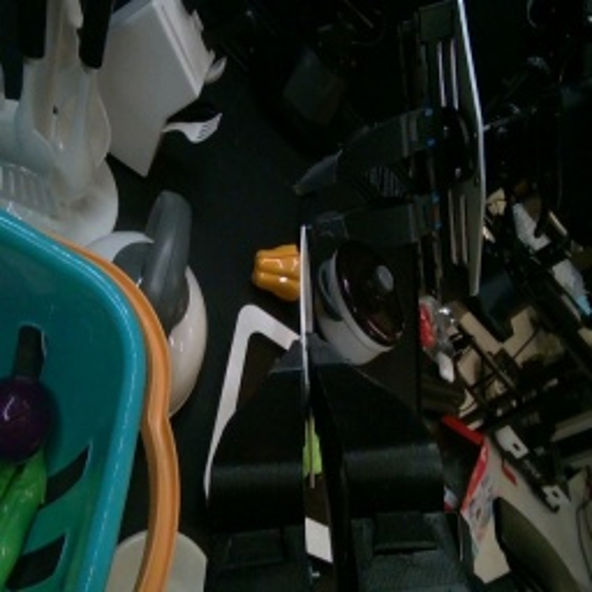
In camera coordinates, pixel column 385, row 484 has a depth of 7.1 cm.
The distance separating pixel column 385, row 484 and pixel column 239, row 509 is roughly 2.9 cm.
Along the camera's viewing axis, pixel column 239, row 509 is 7.0 cm out.
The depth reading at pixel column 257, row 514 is 7.0 cm.
